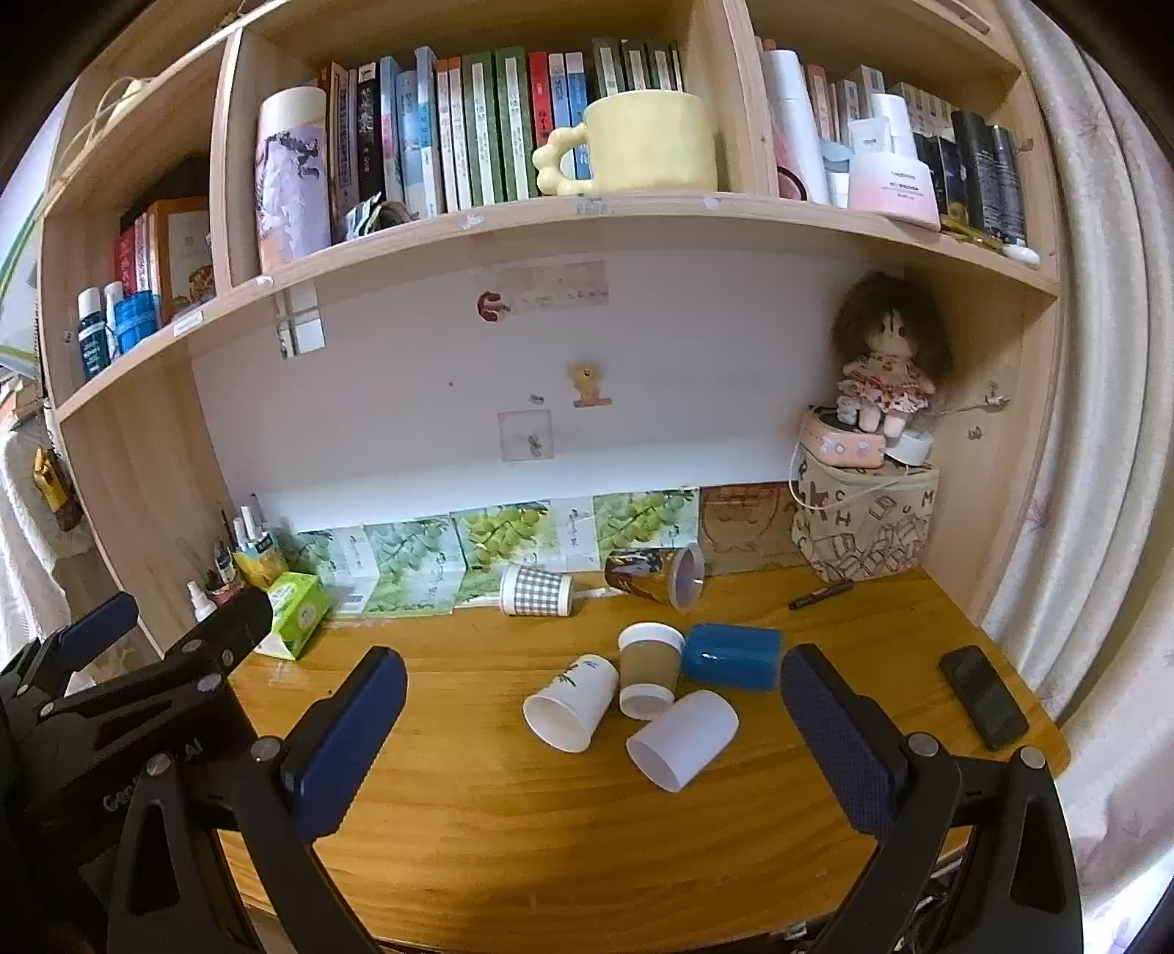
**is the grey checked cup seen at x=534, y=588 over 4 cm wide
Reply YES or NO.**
YES

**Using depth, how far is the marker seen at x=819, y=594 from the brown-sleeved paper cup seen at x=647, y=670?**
about 29.6 cm

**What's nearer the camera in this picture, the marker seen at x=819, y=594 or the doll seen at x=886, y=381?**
the doll

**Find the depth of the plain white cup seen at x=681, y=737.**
about 35.8 cm

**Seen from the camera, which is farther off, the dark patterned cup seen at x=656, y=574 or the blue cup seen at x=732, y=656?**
the dark patterned cup

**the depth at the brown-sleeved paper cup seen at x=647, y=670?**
about 43.2 cm

